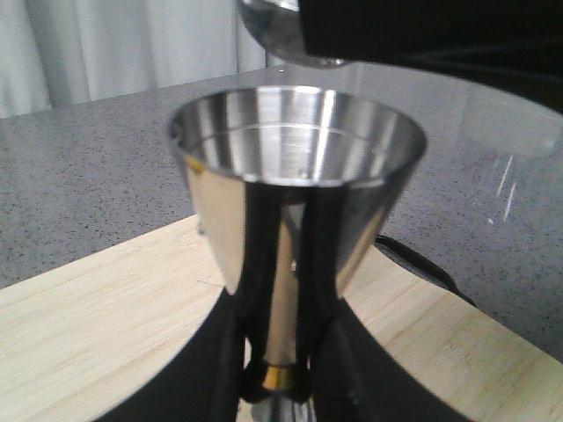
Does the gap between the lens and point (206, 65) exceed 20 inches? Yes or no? yes
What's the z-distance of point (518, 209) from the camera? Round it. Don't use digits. seventeen inches
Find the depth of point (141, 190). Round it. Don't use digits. sixteen inches
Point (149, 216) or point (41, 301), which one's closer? point (41, 301)
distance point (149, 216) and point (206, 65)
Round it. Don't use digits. fifteen inches
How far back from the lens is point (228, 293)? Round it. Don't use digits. three inches
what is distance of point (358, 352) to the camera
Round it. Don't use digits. three inches
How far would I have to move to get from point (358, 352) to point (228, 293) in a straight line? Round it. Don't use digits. one inch
